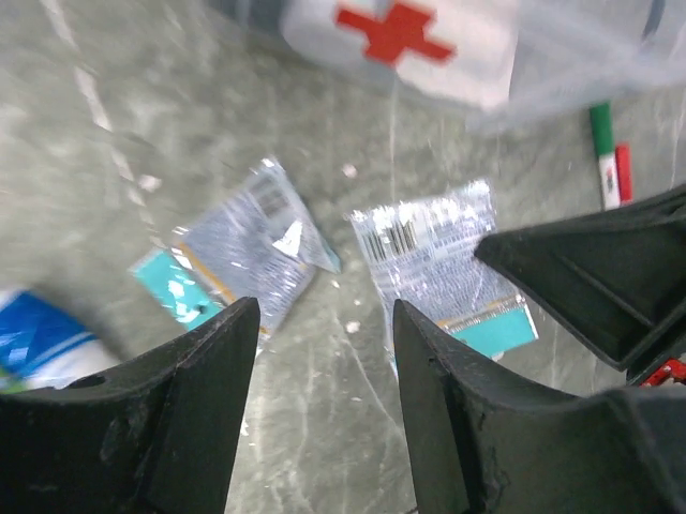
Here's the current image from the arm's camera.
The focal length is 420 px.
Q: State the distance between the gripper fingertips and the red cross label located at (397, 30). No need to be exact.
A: ~13 centimeters
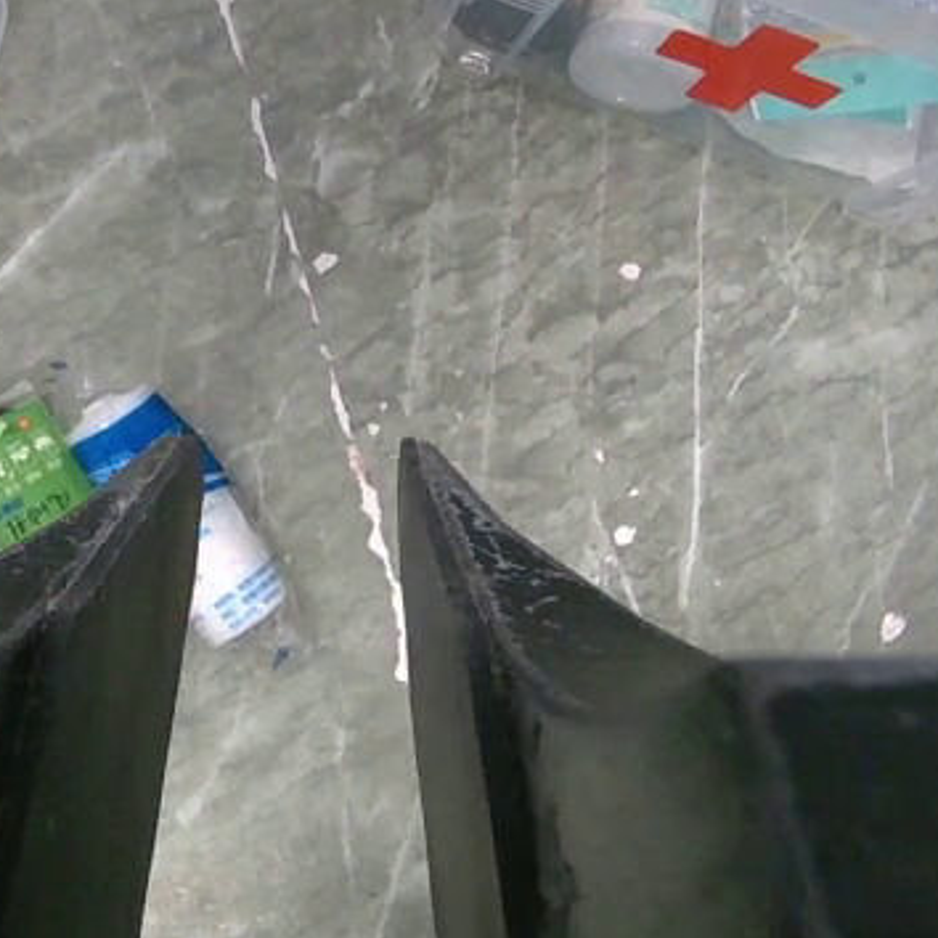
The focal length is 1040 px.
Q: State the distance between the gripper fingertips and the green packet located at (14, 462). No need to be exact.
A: ~20 centimeters
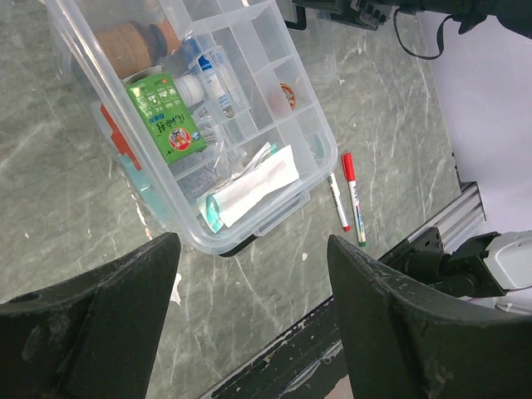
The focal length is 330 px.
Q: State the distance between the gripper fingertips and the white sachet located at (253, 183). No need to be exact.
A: ~11 centimeters
